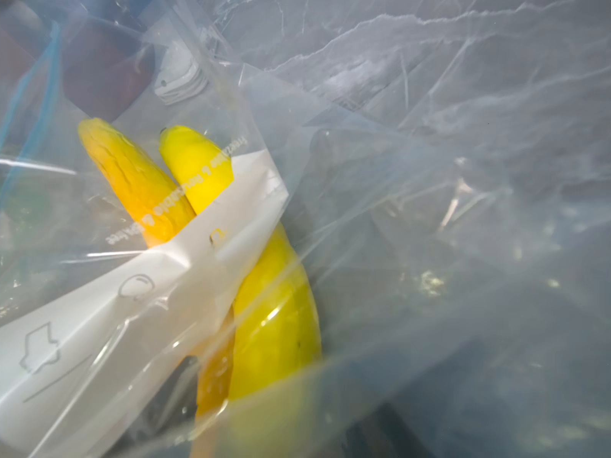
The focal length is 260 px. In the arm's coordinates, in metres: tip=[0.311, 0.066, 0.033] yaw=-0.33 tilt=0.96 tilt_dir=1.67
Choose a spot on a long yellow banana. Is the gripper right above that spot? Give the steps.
Long yellow banana: pixel (277, 344)
Spot straight below the gripper: (298, 364)
Offset right in the picture ≈ 0.006 m, after correcting for the viewing angle (in raw pixels, the point is left of the landing spot)
Offset up in the picture ≈ 0.008 m
Picture right, in the arm's axes = (cos(yaw), sin(yaw)) = (cos(-0.33), sin(-0.33)) = (0.946, -0.324)
Picture up, in the arm's axes = (-sin(yaw), cos(yaw)) = (0.324, 0.946)
Move = offset right × picture right + offset up × picture up = 0.006 × (0.946, -0.324) + 0.008 × (0.324, 0.946) = (0.008, 0.006) m
Target = tip + move = (0.311, 0.066) + (0.008, 0.006) = (0.319, 0.072) m
Distance to move = √(0.008² + 0.006²) = 0.010 m
Lined up (within 0.02 m)? 0.010 < 0.02, so yes
